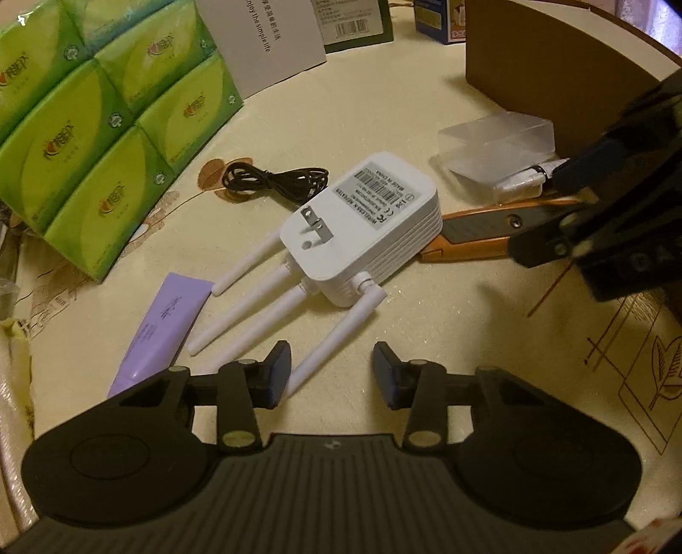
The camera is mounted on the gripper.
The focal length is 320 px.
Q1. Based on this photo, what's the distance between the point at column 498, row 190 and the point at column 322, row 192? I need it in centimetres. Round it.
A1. 12 centimetres

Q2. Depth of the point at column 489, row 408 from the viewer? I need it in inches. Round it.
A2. I'd estimate 3 inches.

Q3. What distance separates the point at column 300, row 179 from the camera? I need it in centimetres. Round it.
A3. Looks like 23 centimetres.

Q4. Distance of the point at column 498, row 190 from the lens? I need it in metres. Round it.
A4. Its depth is about 0.18 metres.

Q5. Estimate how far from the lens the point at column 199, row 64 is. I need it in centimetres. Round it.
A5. 26 centimetres.

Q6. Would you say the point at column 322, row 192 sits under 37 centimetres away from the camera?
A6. yes

